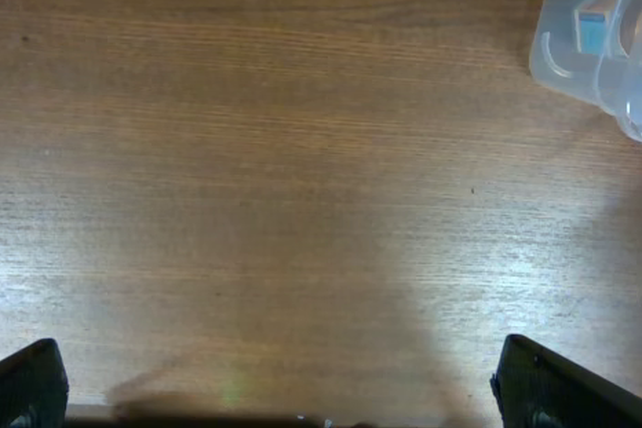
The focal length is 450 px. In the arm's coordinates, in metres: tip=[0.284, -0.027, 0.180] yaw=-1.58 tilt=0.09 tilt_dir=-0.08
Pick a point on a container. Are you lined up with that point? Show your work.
Container: at (628, 48)
Where the gripper would land: (282, 146)
Gap right in the image ≈ 0.128 m
Gap up in the image ≈ 0.061 m
Image right, in the arm's axes = (cos(yaw), sin(yaw)) = (cos(-1.58), sin(-1.58)) = (-0.009, -1.000)
Image up, in the arm's axes = (-sin(yaw), cos(yaw)) = (1.000, -0.009)
Move = gap right × image right + gap up × image up = 0.128 × (-0.009, -1.000) + 0.061 × (1.000, -0.009) = (0.060, -0.129) m
Goal = tip + move = (0.284, -0.027) + (0.060, -0.129) = (0.344, -0.156) m
Length of the move = √(0.060² + (-0.129)²) = 0.142 m
Lined up (within 0.02 m)? 0.142 ≥ 0.02, so no
